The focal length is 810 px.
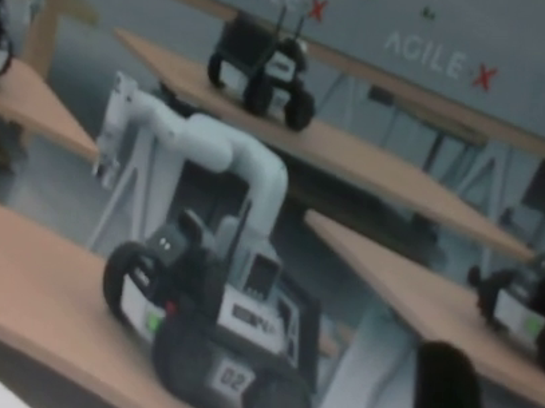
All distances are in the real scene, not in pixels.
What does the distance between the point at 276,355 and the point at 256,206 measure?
30mm

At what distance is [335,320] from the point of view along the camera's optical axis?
0.154m

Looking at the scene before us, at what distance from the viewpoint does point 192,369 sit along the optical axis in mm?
173

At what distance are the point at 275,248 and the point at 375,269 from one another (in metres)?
0.022

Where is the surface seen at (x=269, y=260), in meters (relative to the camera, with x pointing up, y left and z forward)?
(-0.011, 0.001, 0.161)

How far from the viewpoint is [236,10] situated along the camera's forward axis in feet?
0.536

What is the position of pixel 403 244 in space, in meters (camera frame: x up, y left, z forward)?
(-0.007, -0.024, 0.148)

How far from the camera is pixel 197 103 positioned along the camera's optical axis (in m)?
0.169

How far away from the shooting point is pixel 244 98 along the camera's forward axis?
16.4cm

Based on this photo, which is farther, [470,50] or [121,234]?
[121,234]

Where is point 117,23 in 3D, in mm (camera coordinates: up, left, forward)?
(39, 34, 178)

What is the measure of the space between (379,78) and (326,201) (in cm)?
2.5

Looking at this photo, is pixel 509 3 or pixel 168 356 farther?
pixel 168 356

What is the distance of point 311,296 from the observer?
157 mm

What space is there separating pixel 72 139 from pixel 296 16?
62mm

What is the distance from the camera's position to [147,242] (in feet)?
0.583

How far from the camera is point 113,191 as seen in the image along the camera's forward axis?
0.181 metres

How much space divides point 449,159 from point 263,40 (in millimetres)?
45

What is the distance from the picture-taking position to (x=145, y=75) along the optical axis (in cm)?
17.5

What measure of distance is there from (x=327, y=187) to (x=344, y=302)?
2.2 cm
